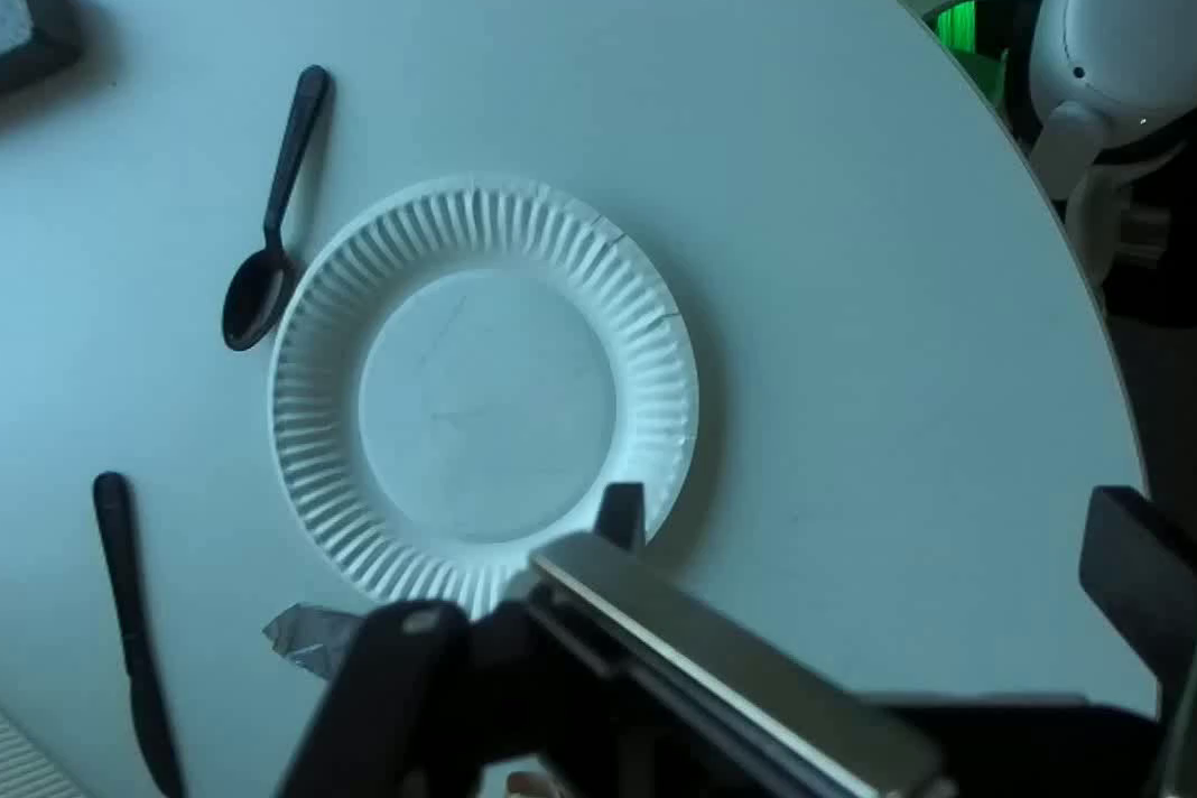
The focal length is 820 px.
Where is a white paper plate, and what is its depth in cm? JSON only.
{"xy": [486, 379], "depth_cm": 42.6}
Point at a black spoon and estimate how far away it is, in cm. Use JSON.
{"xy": [262, 284], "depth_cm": 44.2}
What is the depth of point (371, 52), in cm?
44.2
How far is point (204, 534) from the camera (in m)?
0.46
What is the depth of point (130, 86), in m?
0.47
